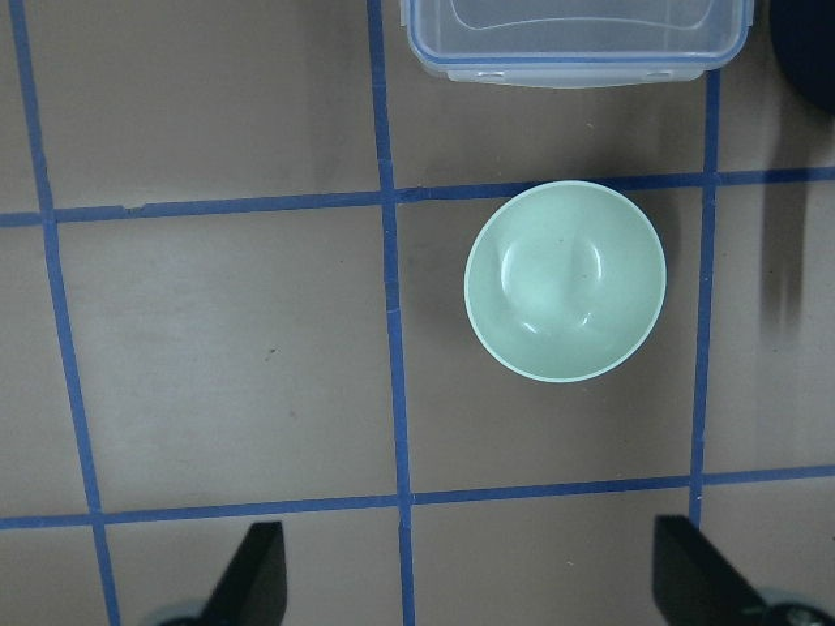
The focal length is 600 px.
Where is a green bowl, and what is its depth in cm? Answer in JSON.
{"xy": [566, 270], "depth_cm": 45.4}
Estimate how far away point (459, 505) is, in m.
0.490
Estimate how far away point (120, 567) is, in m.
0.490
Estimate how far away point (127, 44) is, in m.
0.415
